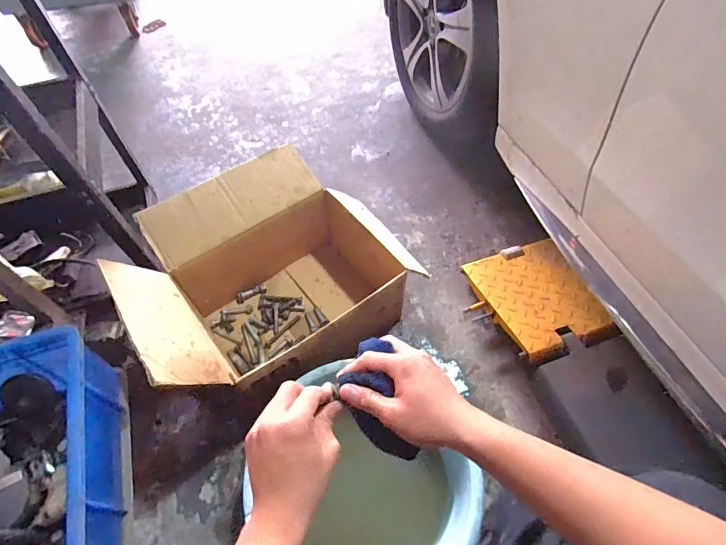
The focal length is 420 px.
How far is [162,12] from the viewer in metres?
2.043

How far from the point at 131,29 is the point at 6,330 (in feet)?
5.133

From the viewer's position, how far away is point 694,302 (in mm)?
661

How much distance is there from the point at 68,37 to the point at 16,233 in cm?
145.6

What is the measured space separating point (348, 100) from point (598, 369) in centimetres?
124.3

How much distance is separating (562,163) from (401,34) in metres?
0.850

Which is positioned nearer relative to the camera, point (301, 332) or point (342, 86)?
point (301, 332)

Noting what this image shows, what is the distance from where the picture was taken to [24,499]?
21.11 inches

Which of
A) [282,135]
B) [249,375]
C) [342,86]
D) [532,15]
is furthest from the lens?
[342,86]

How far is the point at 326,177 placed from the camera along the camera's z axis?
1344mm

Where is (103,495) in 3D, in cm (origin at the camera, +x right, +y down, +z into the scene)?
(-36.5, 31.3, 58.3)

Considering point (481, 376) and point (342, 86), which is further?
point (342, 86)

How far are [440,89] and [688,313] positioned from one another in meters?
0.923

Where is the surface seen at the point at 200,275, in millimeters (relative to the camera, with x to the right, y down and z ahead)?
(-383, 7, 979)

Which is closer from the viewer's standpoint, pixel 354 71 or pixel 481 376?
pixel 481 376

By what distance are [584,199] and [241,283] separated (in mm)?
817

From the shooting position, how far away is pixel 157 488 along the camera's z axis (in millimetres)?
830

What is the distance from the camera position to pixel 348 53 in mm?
1785

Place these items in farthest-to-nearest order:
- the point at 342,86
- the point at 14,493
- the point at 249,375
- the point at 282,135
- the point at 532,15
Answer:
the point at 342,86, the point at 282,135, the point at 532,15, the point at 249,375, the point at 14,493

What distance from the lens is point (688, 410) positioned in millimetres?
733

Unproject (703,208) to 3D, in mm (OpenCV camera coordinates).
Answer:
(496, -92, 605)

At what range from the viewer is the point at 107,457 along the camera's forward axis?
63.8 centimetres

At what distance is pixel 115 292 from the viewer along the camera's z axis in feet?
2.280
